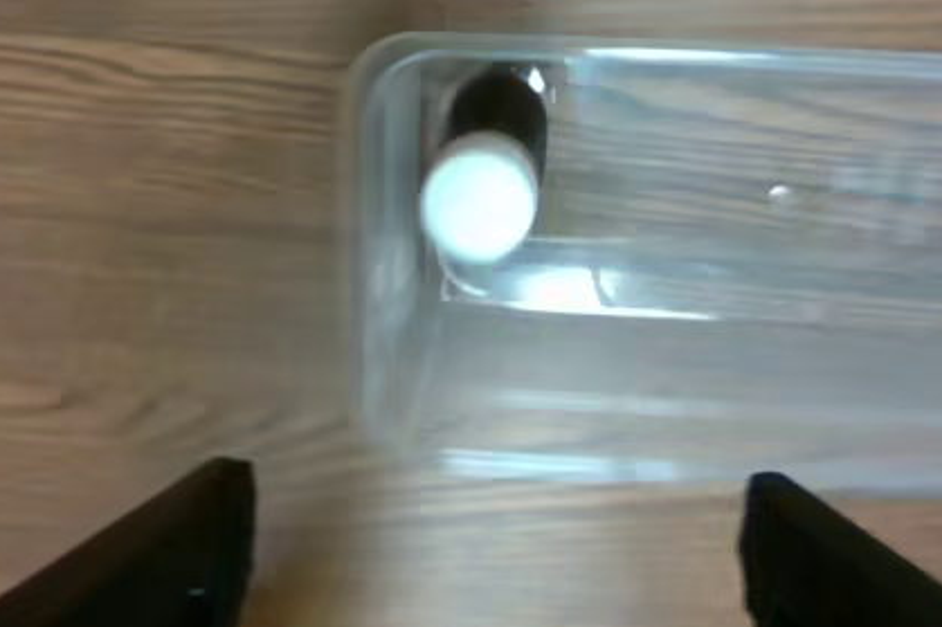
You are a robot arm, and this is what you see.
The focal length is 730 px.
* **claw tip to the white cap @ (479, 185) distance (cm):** 9.9
